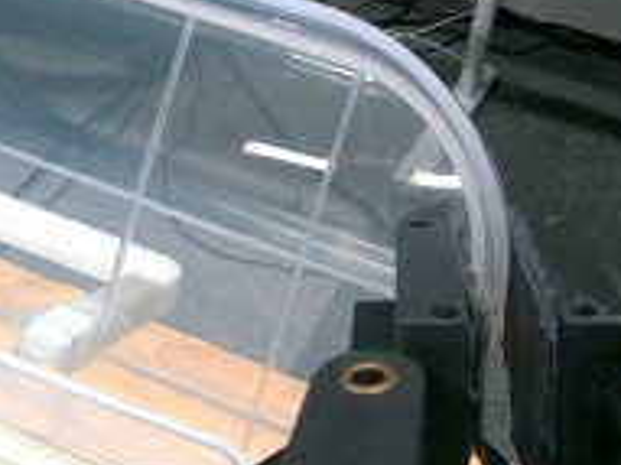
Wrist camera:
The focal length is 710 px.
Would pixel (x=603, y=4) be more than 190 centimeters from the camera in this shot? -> No.
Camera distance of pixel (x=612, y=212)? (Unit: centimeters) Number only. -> 138.2
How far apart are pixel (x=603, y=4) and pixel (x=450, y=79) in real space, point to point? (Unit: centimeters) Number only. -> 41.8
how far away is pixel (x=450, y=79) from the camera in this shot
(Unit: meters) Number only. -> 1.659
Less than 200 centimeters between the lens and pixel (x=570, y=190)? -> Yes.
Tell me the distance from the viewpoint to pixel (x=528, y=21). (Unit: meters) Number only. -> 1.821
